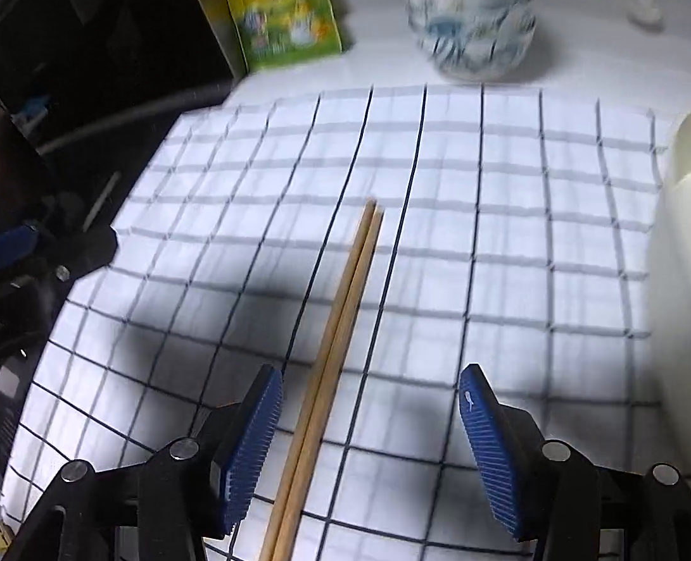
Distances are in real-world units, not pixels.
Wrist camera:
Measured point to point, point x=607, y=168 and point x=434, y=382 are 20 centimetres apart.
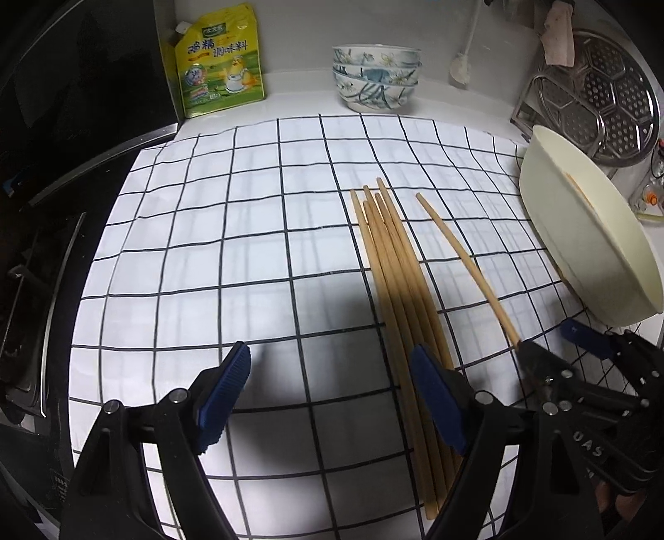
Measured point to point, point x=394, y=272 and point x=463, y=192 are 14 centimetres apart.
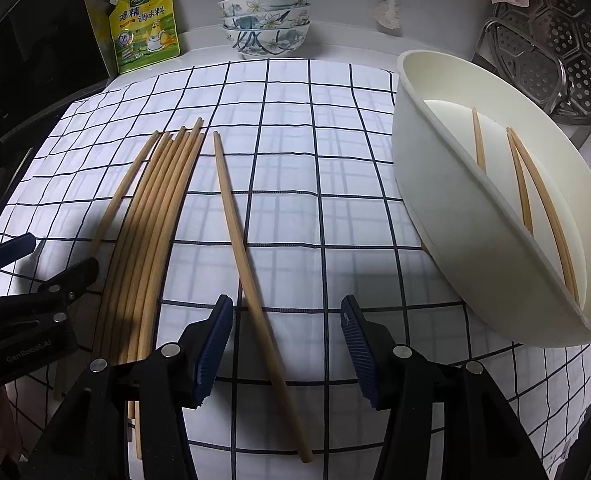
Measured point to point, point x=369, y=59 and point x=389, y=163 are 27 centimetres apart.
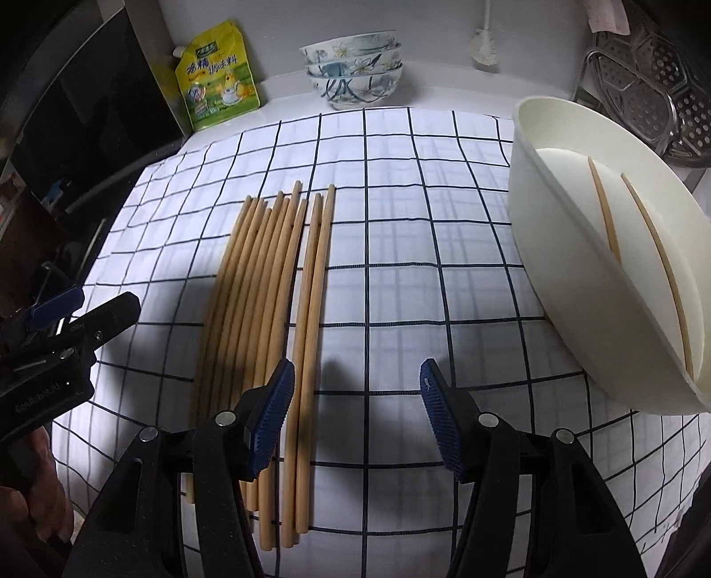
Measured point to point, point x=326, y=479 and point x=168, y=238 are 24 centimetres apart.
